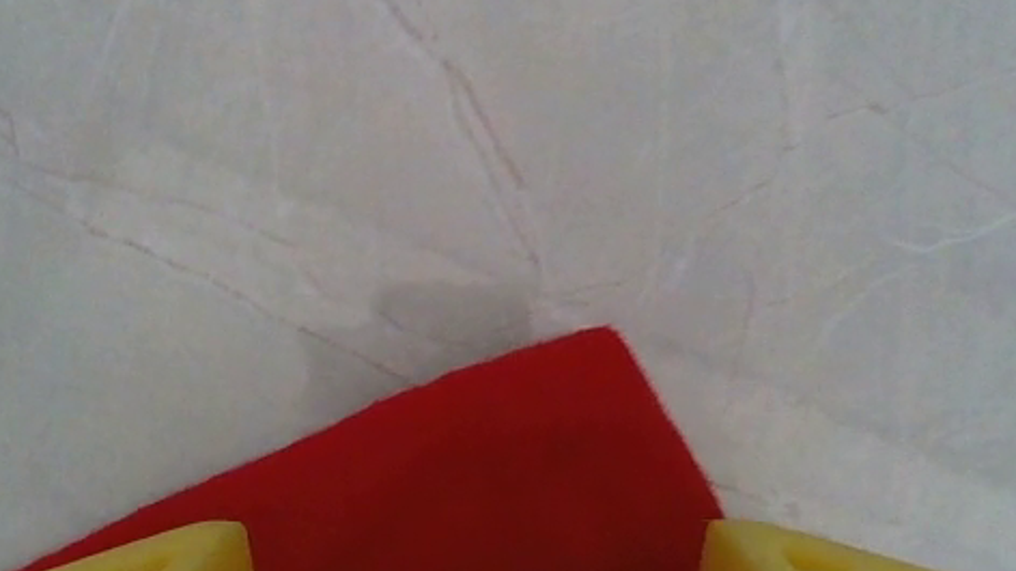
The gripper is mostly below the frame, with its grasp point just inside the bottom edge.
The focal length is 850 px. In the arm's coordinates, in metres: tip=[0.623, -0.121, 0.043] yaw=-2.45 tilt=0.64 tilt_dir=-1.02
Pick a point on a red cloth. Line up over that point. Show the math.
Red cloth: pixel (474, 552)
Where the gripper would land: (465, 548)
Error right in the picture ≈ 0.001 m
Error up in the picture ≈ -0.001 m
Picture right, in the arm's axes = (cos(yaw), sin(yaw)) = (cos(-2.45), sin(-2.45)) = (-0.770, -0.638)
Picture up, in the arm's axes = (-sin(yaw), cos(yaw)) = (0.638, -0.770)
Move = error right × picture right + error up × picture up = 0.001 × (-0.770, -0.638) + (-0.001) × (0.638, -0.770) = (-0.001, 0.000) m
Target = tip + move = (0.623, -0.121) + (-0.001, 0.000) = (0.622, -0.121) m
Length of the move = √((-0.001)² + 0.000²) = 0.001 m
Lined up before the move (within 0.02 m)? 0.001 < 0.02, so yes
